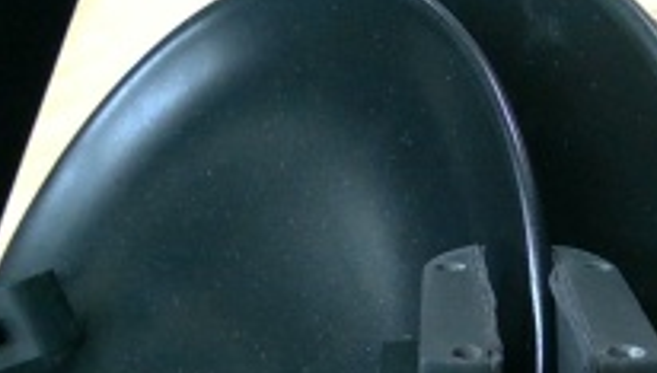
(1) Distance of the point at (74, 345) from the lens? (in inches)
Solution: 9.0 inches.
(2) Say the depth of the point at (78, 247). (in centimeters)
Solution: 24.2 centimeters.
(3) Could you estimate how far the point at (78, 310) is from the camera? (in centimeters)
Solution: 23.7 centimeters.
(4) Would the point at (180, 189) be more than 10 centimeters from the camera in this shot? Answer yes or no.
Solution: Yes.
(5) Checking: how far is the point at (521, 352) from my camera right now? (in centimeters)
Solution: 8.7 centimeters.
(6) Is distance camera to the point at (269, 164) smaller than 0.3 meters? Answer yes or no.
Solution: Yes.
